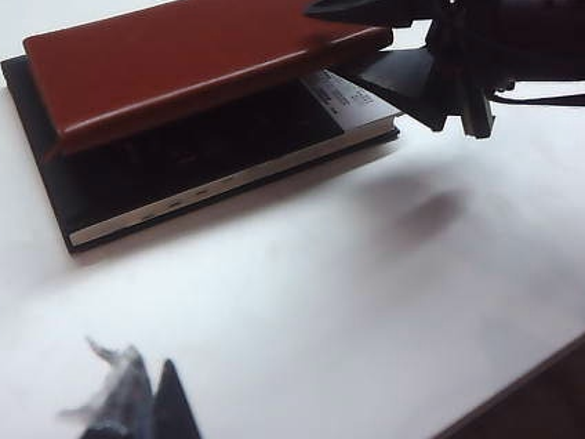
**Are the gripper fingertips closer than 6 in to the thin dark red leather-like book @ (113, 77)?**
no

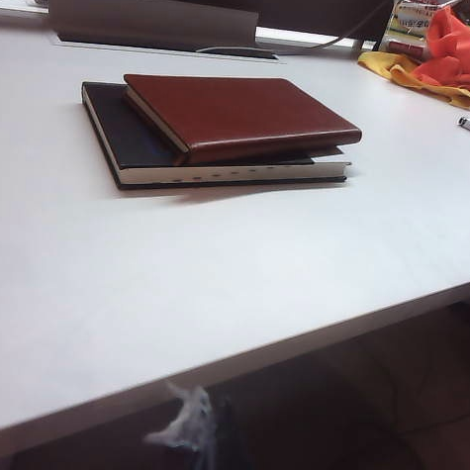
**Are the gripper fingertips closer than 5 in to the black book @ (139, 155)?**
no

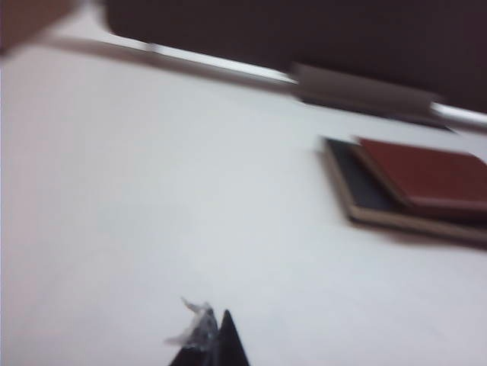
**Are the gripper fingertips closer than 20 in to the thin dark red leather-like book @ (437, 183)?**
yes

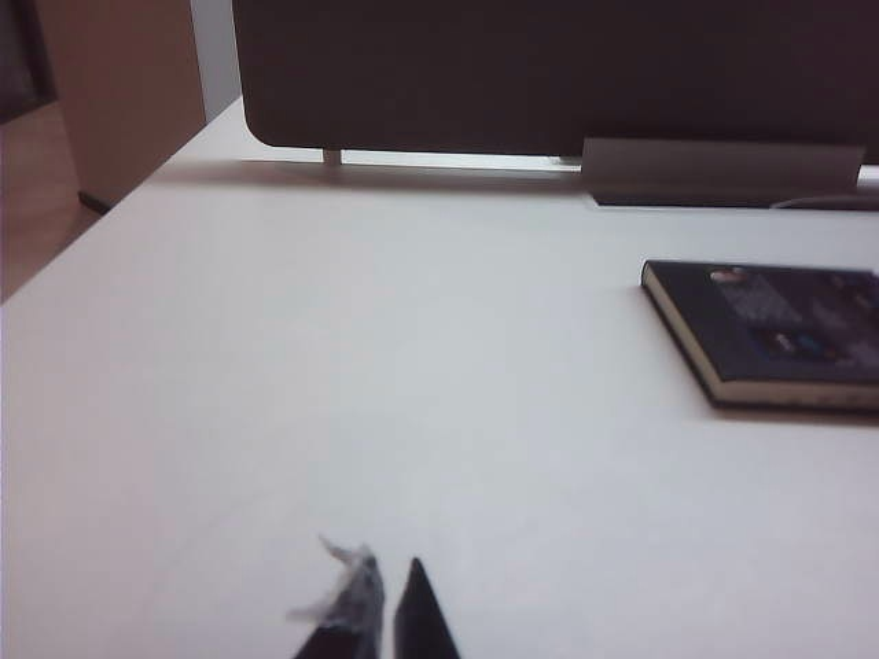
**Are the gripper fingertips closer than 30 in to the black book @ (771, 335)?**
yes

